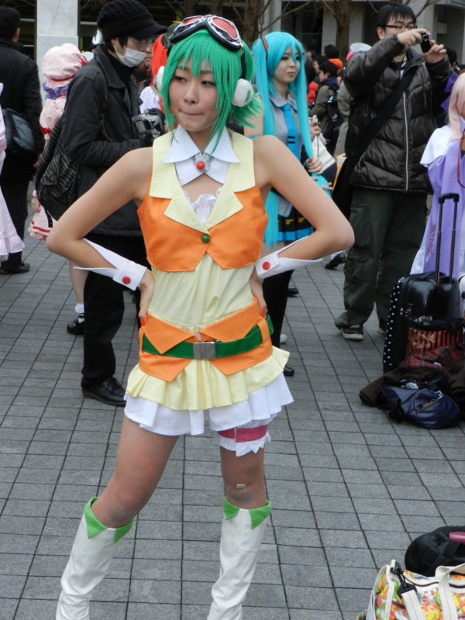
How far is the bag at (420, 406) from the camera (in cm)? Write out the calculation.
Edges: (382, 394), (459, 416)
Physical size ≈ 35.1 cm
Size in pixels = √((459 − 382)² + (416 − 394)²) = 80 px
Focal length ≈ 1080 px
Depth = focal length × physical size / size in pixels = 1080 × 35.1 / 80 = 473.9 cm
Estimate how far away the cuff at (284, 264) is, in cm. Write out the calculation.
Edges: (259, 278), (322, 258)
Physical size ≈ 15.1 cm
Size in pixels = √((322 − 259)² + (278 − 258)²) = 66 px
Depth = focal length × physical size / size in pixels = 1080 × 15.1 / 66 = 247.1 cm
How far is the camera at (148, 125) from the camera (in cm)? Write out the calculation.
Edges: (133, 123), (164, 123)
Physical size ≈ 13.1 cm
Size in pixels = 164 − 133 = 31 px
Depth = focal length × physical size / size in pixels = 1080 × 13.1 / 31 = 456.4 cm
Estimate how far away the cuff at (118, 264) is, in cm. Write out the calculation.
Edges: (76, 267), (136, 289)
Physical size ≈ 14.6 cm
Size in pixels = √((136 − 76)² + (289 − 267)²) = 64 px
Depth = focal length × physical size / size in pixels = 1080 × 14.6 / 64 = 246.4 cm
